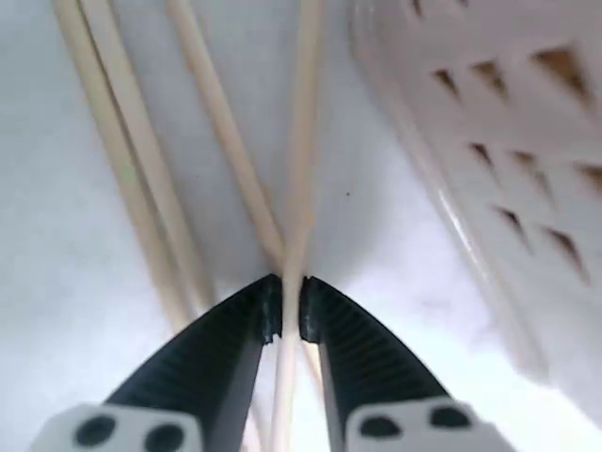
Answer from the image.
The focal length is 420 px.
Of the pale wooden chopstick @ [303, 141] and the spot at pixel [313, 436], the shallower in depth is the pale wooden chopstick @ [303, 141].
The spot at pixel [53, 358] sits 5.1 in from the camera.
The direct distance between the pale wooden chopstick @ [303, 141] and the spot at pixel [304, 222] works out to 1.0 in.
